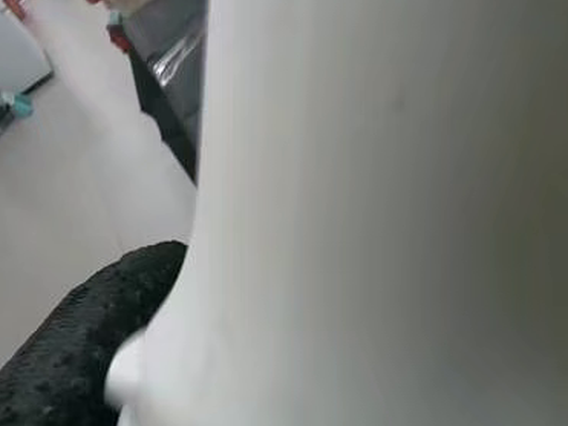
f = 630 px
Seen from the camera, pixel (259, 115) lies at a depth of 61 millimetres.
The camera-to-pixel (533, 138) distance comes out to 51 millimetres.
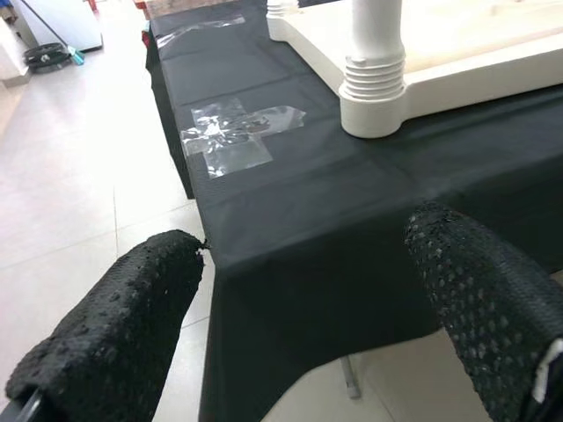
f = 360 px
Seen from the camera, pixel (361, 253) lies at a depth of 231 millimetres.
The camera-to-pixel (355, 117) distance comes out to 302 millimetres.
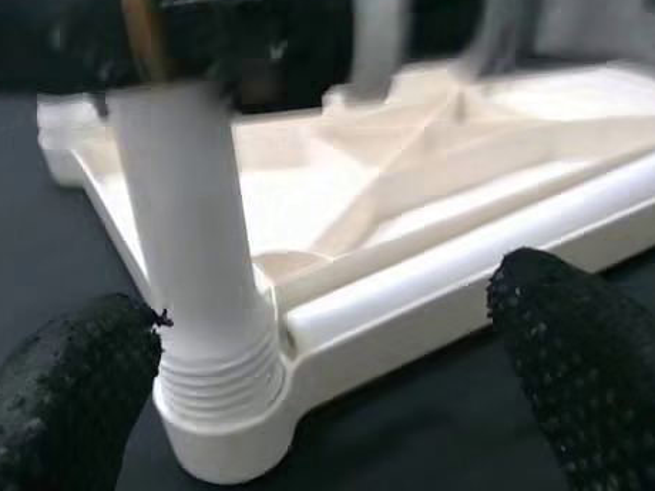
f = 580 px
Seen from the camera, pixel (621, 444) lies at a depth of 69 millimetres.
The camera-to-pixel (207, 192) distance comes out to 172 millimetres.
